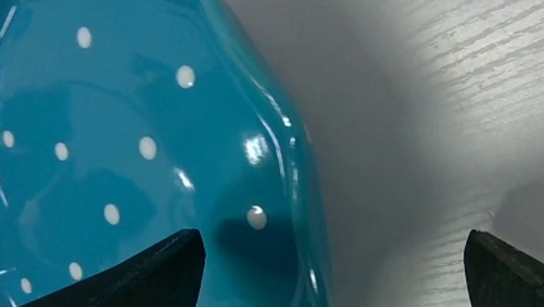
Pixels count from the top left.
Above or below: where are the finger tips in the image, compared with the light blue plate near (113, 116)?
Below.

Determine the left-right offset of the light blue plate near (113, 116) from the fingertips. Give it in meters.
0.075 m left.

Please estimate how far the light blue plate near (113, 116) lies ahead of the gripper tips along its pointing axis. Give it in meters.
0.043 m.

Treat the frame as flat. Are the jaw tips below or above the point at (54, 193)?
Below.

